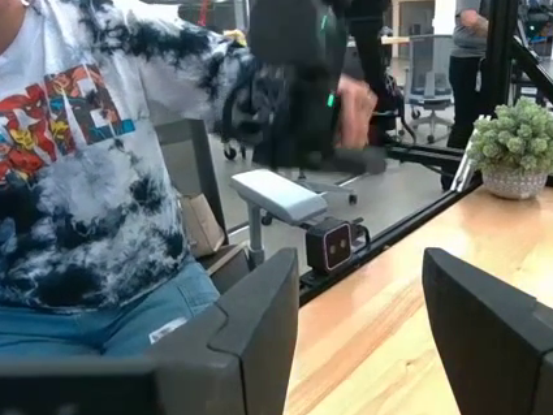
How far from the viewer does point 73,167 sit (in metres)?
0.514

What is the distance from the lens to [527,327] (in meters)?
0.062

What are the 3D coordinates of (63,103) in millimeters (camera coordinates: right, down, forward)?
(-237, -117, 496)

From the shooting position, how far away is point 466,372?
80 millimetres

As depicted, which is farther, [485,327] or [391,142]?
[391,142]

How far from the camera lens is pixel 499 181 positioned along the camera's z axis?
541 mm

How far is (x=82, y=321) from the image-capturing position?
56.0cm

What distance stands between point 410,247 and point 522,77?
0.349 meters

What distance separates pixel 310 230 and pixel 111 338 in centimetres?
32.4

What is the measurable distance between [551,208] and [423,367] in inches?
14.43

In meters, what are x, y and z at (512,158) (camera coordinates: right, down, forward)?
(0.304, -0.064, 0.508)

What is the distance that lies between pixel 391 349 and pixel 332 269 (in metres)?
0.103

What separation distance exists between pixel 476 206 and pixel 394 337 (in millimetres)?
305

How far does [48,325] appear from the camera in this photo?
551 millimetres

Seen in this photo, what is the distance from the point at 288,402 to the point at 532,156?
1.398ft

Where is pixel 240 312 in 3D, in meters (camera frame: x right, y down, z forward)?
(-0.006, 0.017, 0.070)

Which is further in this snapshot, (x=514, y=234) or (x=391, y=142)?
(x=391, y=142)

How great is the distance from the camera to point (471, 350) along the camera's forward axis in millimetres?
77

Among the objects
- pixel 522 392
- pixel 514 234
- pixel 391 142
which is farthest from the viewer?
pixel 391 142

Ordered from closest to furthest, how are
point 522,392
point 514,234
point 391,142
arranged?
point 522,392 < point 514,234 < point 391,142

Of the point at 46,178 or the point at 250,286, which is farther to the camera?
the point at 46,178

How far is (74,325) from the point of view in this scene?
0.557 metres

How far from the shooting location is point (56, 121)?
49.6 centimetres
